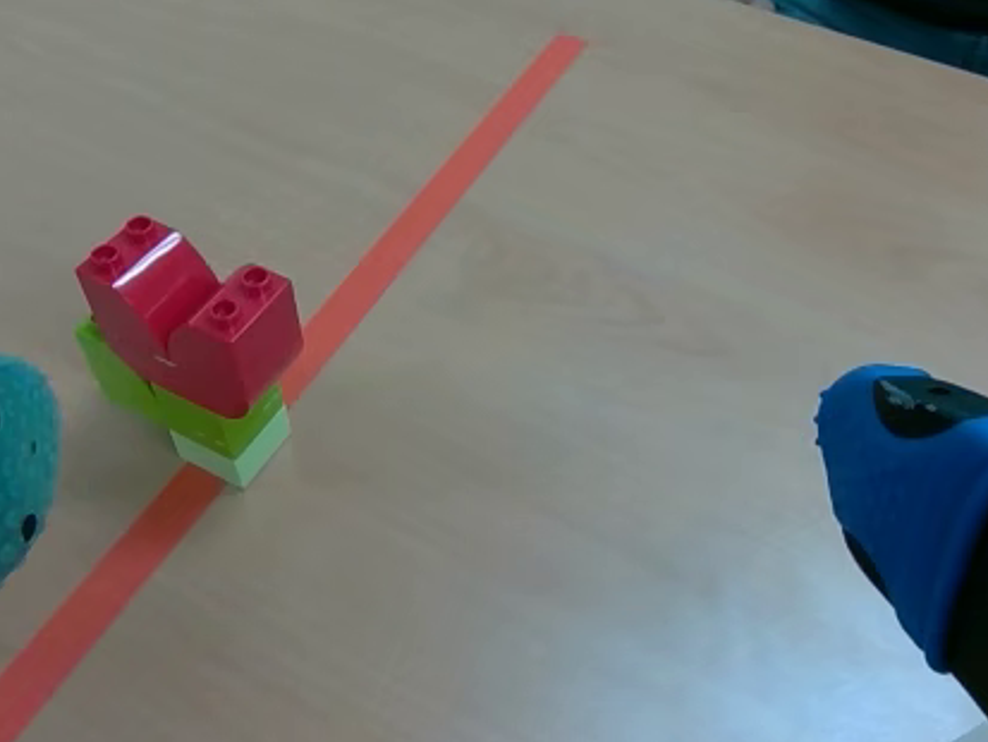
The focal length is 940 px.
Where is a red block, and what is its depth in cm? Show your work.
Position in the image: (202, 338)
Edges: (81, 266), (289, 363)
Span in the image = √((289 − 81)² + (363 − 266)²) = 230 px
True span ≈ 7.3 cm
Distance from the camera = focal length × true span / span in the image = 940 × 7.3 / 230 = 29.8 cm
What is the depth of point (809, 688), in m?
0.331
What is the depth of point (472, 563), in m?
0.351
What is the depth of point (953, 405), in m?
0.096
